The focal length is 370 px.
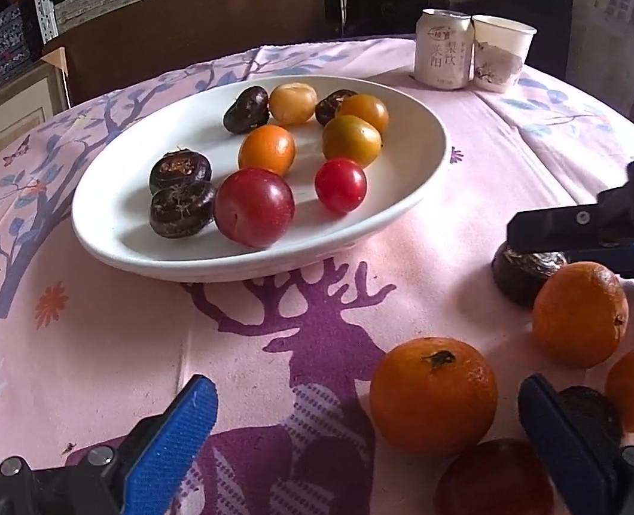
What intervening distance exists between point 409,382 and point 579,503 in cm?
6.2

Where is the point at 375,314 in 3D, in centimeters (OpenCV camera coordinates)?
(2.7, 2.6, 16.6)

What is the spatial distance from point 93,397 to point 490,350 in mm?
188

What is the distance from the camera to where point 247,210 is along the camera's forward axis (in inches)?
6.60

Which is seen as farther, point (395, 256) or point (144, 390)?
point (395, 256)

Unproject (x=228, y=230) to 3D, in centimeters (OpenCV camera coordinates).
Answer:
(-4.3, -1.3, 17.4)

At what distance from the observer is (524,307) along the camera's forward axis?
158mm

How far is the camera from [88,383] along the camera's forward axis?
0.150 m

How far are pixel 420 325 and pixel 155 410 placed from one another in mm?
124

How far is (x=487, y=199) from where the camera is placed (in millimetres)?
220

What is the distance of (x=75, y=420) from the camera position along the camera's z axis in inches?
5.33

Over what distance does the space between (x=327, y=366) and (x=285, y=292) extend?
45 mm

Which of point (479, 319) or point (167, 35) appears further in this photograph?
point (167, 35)

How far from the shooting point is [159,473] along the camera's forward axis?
7.3cm

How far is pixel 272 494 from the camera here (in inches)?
4.47

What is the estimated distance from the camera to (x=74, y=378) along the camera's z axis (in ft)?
0.497

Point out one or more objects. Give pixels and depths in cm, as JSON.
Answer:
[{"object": "can", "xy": [442, 49], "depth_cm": 32.9}, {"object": "worktop", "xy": [491, 133], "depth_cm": 28.2}, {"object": "white paper cup", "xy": [500, 52], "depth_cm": 31.6}]

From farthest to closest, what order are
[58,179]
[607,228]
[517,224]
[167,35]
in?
[167,35] → [58,179] → [517,224] → [607,228]
